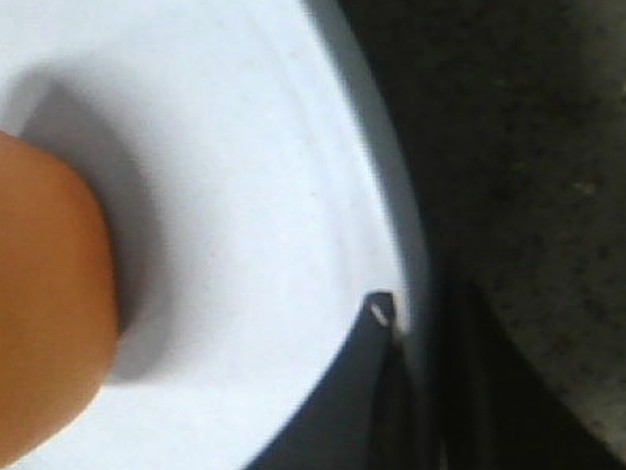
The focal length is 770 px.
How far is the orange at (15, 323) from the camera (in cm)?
14.9
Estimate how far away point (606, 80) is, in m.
0.135
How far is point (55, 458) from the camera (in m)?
0.186
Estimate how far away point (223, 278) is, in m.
0.149
